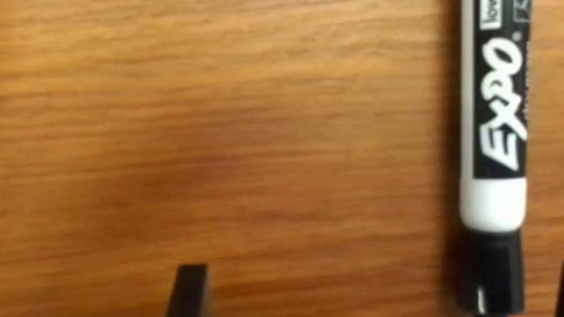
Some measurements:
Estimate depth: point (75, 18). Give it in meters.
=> 0.178 meters.
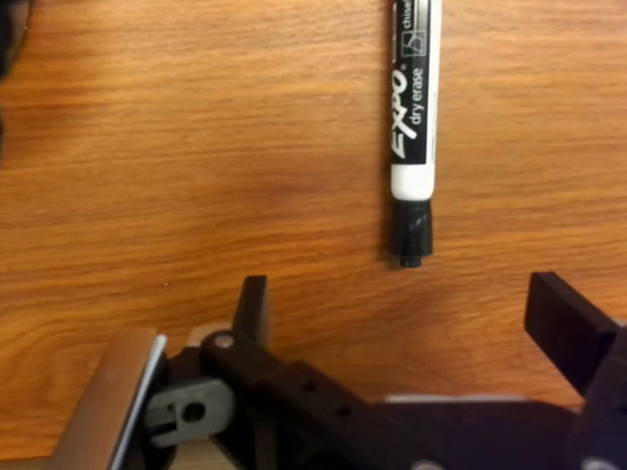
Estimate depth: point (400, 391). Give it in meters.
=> 0.230 meters.
